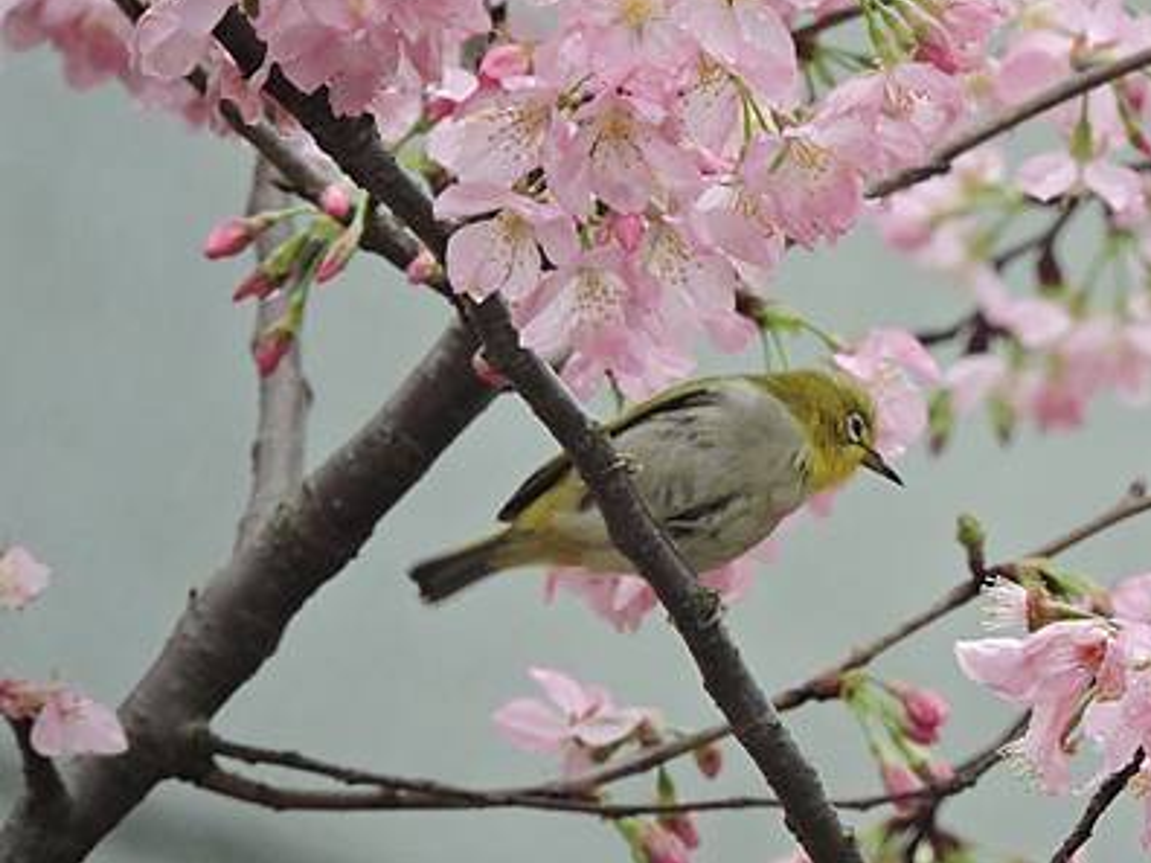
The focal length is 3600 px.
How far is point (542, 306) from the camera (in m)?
0.638
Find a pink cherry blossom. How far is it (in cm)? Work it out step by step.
Pixel: (1042, 684)
Edge pixels: (1033, 631), (1059, 788)
Apparent size = √((1059 - 1033)² + (788 - 631)²) = 159 px
True size ≈ 2.8 cm
Depth = focal length × true size / apparent size = 3600 × 2.8 / 159 = 63.4 cm
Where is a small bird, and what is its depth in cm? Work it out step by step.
Pixel: (690, 475)
Edge pixels: (411, 573), (870, 411)
Apparent size = √((870 - 411)² + (573 - 411)²) = 487 px
True size ≈ 11.1 cm
Depth = focal length × true size / apparent size = 3600 × 11.1 / 487 = 82.1 cm
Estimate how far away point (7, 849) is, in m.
0.734
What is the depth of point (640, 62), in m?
0.615
